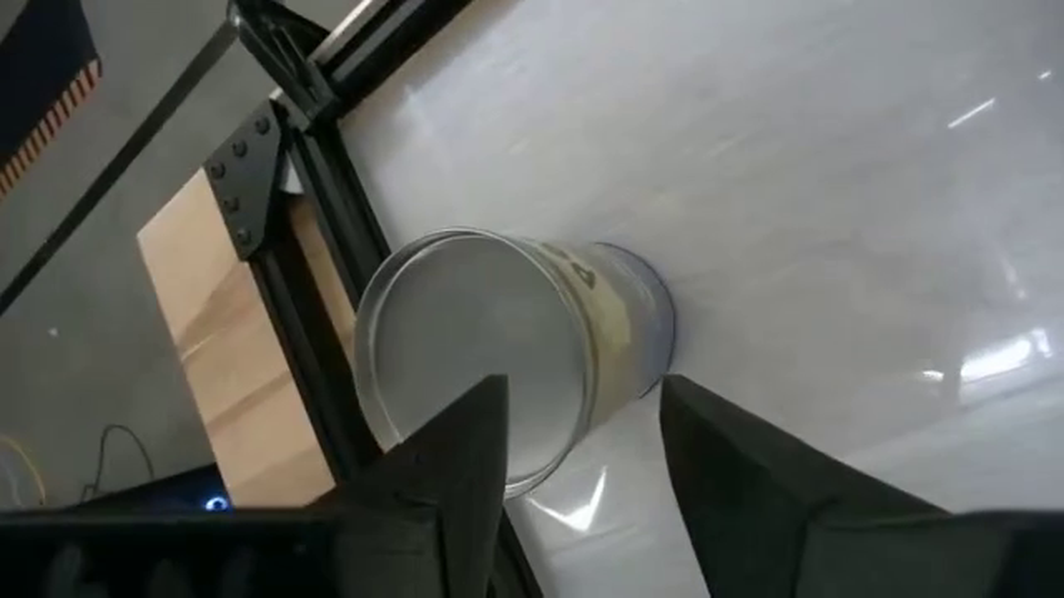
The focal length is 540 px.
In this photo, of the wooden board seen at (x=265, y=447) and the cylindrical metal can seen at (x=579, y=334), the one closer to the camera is the cylindrical metal can.
